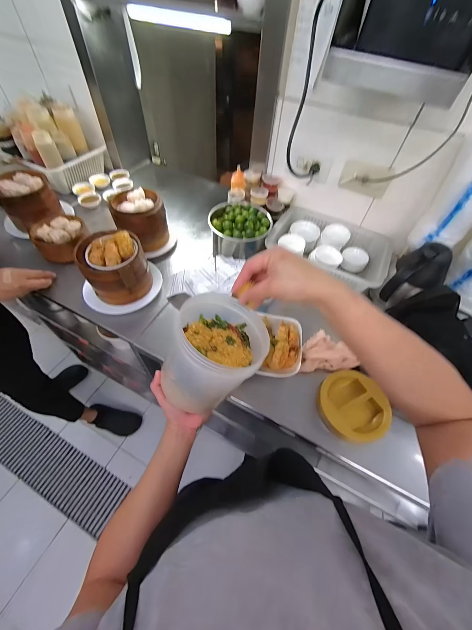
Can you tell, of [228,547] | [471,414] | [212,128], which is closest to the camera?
[228,547]

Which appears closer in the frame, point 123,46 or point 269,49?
point 269,49

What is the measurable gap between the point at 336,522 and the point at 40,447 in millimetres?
1441

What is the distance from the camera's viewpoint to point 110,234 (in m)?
0.587

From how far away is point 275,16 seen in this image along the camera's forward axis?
0.516 m

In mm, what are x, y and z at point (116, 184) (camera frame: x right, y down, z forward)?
(-454, -498, 956)

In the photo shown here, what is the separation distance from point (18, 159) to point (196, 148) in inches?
43.09

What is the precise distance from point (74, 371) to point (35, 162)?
1013mm

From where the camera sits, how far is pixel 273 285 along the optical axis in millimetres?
295

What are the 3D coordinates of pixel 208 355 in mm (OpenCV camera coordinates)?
(-45, 65, 407)

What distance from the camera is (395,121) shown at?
553mm

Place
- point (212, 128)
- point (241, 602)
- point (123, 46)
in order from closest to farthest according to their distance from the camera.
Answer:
point (241, 602) → point (123, 46) → point (212, 128)

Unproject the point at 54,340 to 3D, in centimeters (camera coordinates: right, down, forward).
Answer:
(-96.5, 13.5, 133.6)

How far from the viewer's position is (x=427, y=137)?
0.527m

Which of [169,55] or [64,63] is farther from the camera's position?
[169,55]

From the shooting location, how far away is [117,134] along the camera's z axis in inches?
37.01

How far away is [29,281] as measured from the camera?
623mm

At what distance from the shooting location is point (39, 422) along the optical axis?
3.880 feet

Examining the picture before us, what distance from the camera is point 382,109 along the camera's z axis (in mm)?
552

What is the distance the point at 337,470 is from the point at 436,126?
87.4cm

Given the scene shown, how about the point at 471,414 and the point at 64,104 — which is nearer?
the point at 471,414

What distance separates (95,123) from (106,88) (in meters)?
0.139

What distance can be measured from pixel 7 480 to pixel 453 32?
1.812m
